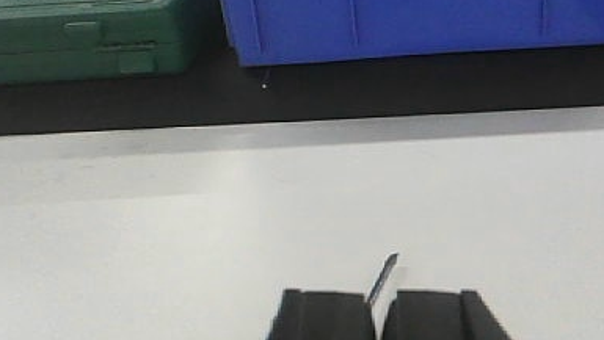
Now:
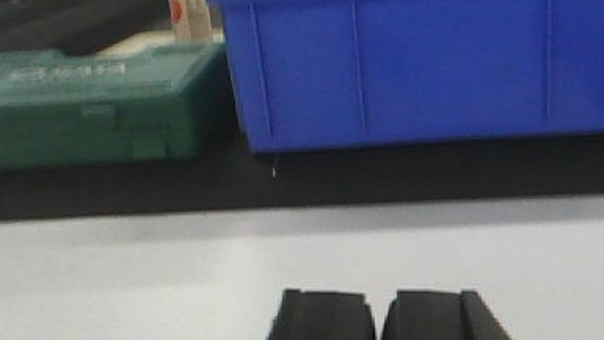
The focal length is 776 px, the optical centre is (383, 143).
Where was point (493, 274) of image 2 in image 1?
[486, 185]
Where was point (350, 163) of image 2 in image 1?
[342, 78]
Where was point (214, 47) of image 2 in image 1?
out of view
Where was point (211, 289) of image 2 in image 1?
[202, 201]
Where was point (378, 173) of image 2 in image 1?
[371, 87]
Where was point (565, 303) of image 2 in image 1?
[558, 211]
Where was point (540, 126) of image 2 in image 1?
[535, 38]
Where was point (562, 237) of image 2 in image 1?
[556, 148]
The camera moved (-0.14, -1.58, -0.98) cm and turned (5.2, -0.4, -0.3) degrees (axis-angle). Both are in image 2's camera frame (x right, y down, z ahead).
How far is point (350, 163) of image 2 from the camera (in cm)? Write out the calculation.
In image 1: (342, 78)
Lens distortion: small
With the camera's turn undone = (342, 78) rotated by (-5.2, 0.4, 0.3) degrees = (348, 148)
Shift in y = 148 − 163 = -15 px
Pixels from centre = 148 − 143 = 5 px
Depth = (focal length × move down − pixels from centre × move ahead) ÷ shift = (776 × (-1.58) − 5 × (-0.98)) ÷ (-15) = (-1226.08 − (-4.9)) ÷ (-15) = -1221.18 ÷ (-15) = 81.4 cm
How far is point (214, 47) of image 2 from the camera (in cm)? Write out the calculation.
In image 1: out of view, so can't triangulate
Depth ≈ 98.5 cm
